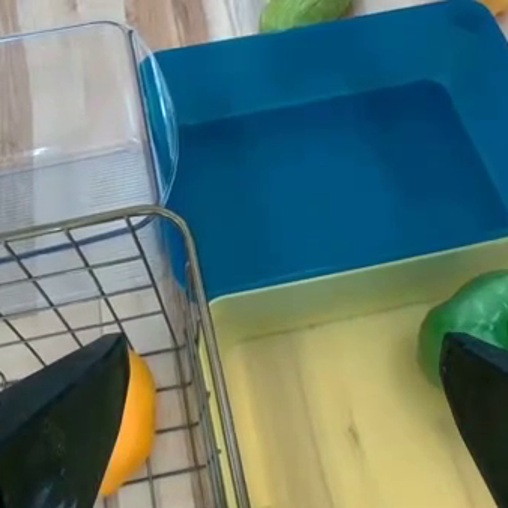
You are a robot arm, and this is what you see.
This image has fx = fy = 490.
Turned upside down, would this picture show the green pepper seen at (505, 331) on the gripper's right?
No.
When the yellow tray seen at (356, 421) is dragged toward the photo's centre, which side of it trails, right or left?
Right.
